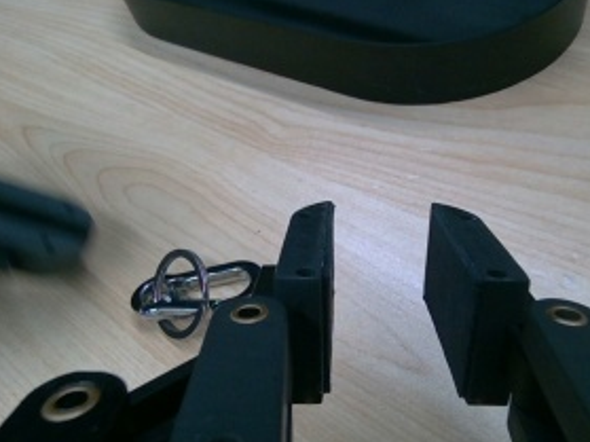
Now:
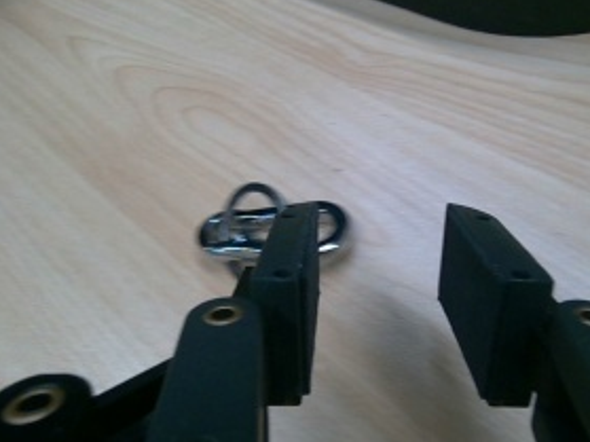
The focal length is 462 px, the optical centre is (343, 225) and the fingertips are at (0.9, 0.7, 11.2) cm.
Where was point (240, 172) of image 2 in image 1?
[172, 240]
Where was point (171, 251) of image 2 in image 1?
[110, 315]
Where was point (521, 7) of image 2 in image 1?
[409, 81]
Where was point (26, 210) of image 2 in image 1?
out of view
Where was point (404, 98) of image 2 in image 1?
[317, 164]
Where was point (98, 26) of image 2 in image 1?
[49, 115]
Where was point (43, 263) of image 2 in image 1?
out of view
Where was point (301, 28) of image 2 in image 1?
[229, 108]
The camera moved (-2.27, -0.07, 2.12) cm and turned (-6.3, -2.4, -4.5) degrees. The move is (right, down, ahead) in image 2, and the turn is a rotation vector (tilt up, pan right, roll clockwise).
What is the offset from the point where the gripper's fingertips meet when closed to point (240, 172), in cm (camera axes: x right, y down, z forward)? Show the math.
Match in image 1: (172, 240)
Lens distortion: small
Without the rotation = (172, 240) rotated by (6.3, 2.4, 4.5) degrees = (194, 177)
Shift in x = 194 - 240 = -46 px
Pixels from centre = 194 - 343 = -149 px
Depth = (focal length * move right - pixels from centre * move ahead) / shift = (462 * (-2.27) - (-149) * 2.12) / (-46) = (-1048.74 - (-315.88)) / (-46) = -732.86 / (-46) = 15.9 cm
Right of the camera = (x - centre x) * depth / focal length = (240 - 343) * 15.9 / 462 = -3.5 cm
Down from the camera = (y - centre y) * depth / focal length = (172 - 225) * 15.9 / 462 = -1.8 cm
Offset = (right, down, depth) - fingertips = (-3.5, -1.8, 15.9) - (0.9, 0.7, 11.2) = (-4.4, -2.5, 4.7) cm
Between the fingers? no
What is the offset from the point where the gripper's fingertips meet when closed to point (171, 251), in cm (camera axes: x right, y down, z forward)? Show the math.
Match in image 1: (110, 315)
Lens distortion: small
Without the rotation = (110, 315) rotated by (6.3, 2.4, 4.5) degrees = (132, 245)
Shift in x = 132 - 171 = -39 px
Pixels from centre = 132 - 343 = -211 px
Depth = (focal length * move right - pixels from centre * move ahead) / shift = (462 * (-2.27) - (-211) * 2.12) / (-39) = (-1048.74 - (-447.32)) / (-39) = -601.42 / (-39) = 15.4 cm
Right of the camera = (x - centre x) * depth / focal length = (171 - 343) * 15.4 / 462 = -5.7 cm
Down from the camera = (y - centre y) * depth / focal length = (251 - 225) * 15.4 / 462 = 0.9 cm
Offset = (right, down, depth) - fingertips = (-5.7, 0.9, 15.4) - (0.9, 0.7, 11.2) = (-6.6, 0.2, 4.2) cm
Between the fingers? no
